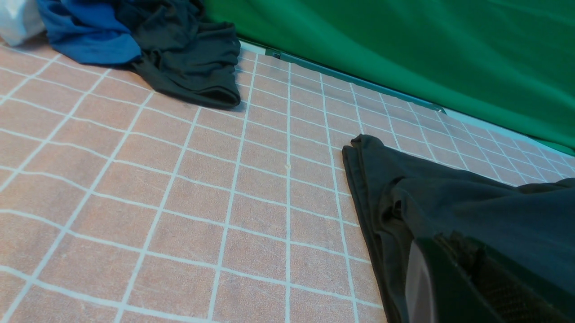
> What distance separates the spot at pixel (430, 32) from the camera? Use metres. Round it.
0.63 metres
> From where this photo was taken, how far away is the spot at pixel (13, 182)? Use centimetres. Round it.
26 centimetres
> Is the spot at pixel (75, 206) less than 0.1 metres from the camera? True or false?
False
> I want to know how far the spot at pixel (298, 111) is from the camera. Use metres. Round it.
0.49 metres
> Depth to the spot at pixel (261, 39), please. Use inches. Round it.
25 inches
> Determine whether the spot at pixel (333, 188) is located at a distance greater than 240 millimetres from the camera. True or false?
True
